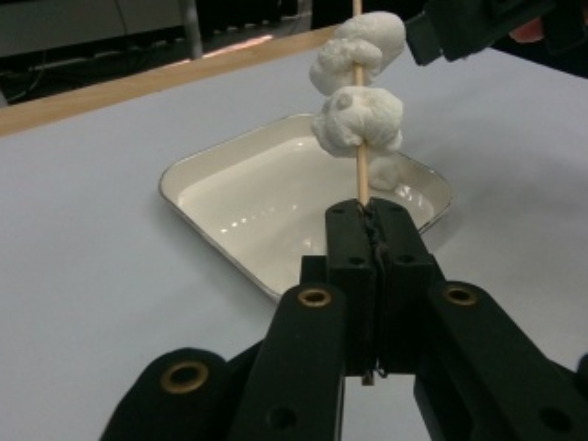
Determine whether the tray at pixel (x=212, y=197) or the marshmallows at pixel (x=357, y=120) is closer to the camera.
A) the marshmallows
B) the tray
A) the marshmallows
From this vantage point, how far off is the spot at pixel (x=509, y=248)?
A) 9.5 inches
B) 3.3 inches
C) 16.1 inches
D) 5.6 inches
A) 9.5 inches
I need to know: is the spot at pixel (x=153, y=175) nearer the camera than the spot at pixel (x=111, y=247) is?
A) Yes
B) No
B) No
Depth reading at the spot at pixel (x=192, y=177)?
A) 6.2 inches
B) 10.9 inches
B) 10.9 inches
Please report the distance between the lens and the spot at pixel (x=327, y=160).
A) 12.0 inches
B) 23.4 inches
A) 12.0 inches
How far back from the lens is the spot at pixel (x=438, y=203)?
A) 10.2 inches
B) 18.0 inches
A) 10.2 inches
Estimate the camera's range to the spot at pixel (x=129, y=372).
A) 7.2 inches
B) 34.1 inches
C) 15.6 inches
A) 7.2 inches
